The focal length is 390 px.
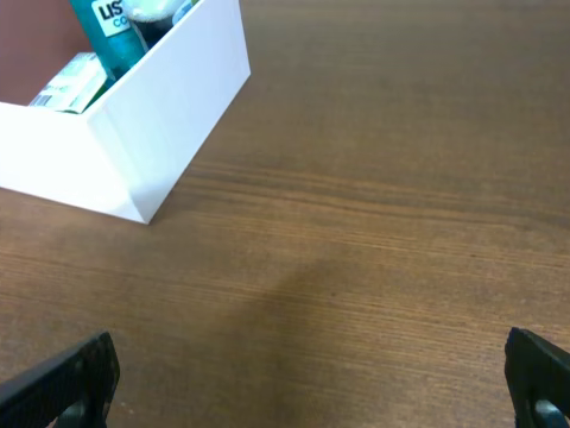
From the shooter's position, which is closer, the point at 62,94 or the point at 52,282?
the point at 52,282

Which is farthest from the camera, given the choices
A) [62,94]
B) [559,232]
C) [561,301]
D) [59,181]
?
[62,94]

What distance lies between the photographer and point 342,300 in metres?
0.23

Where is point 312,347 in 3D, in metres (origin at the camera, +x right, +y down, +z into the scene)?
(0.016, 0.074, 0.214)

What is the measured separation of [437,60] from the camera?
1.235ft

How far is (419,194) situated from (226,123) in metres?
0.18

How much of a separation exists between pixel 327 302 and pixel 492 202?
139mm

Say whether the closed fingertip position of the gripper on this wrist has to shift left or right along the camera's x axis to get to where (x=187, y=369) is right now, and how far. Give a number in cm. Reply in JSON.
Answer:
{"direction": "left", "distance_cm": 5.8}

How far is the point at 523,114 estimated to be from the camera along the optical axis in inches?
12.44

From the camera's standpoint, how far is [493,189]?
0.886 ft

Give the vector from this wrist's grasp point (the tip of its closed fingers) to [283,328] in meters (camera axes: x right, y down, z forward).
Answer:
(-0.005, 0.032, 0.128)

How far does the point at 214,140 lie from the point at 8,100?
200 mm

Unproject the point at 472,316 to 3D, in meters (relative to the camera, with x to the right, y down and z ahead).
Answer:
(0.108, 0.059, 0.216)

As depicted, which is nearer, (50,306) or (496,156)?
(50,306)

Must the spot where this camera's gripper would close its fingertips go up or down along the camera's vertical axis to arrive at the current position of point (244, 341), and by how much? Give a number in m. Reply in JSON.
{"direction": "down", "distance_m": 0.038}

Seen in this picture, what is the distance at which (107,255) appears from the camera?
0.27m

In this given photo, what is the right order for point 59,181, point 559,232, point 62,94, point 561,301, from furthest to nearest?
point 62,94 > point 59,181 > point 559,232 > point 561,301

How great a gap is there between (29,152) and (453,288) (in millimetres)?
278

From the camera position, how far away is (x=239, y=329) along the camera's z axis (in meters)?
0.23

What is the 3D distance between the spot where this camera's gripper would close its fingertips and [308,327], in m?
0.13

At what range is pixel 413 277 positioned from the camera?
0.768 feet

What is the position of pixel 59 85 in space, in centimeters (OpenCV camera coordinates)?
(-19.9, -11.4, 34.8)

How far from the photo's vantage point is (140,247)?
0.880ft

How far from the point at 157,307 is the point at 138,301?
0.045 ft

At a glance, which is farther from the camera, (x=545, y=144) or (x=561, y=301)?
(x=545, y=144)

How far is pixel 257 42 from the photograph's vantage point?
1.395 feet

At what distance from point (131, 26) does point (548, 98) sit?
1.147 ft
